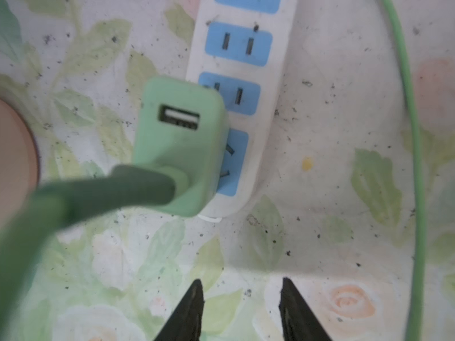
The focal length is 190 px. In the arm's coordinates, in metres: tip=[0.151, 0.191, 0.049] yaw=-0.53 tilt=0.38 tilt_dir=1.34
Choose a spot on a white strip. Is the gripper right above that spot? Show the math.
White strip: at (240, 97)
Where the gripper would land: (246, 248)
Gap right in the image ≈ -0.002 m
Gap up in the image ≈ 0.090 m
Image right, in the arm's axes = (cos(yaw), sin(yaw)) = (cos(-0.53), sin(-0.53)) = (0.863, -0.506)
Image up, in the arm's axes = (-sin(yaw), cos(yaw)) = (0.506, 0.863)
Move = gap right × image right + gap up × image up = -0.002 × (0.863, -0.506) + 0.090 × (0.506, 0.863) = (0.044, 0.079) m
New position = tip + move = (0.151, 0.191) + (0.044, 0.079) = (0.195, 0.270) m
Length of the move = √(0.044² + 0.079²) = 0.090 m
Lined up (within 0.02 m)? 0.090 ≥ 0.02, so no
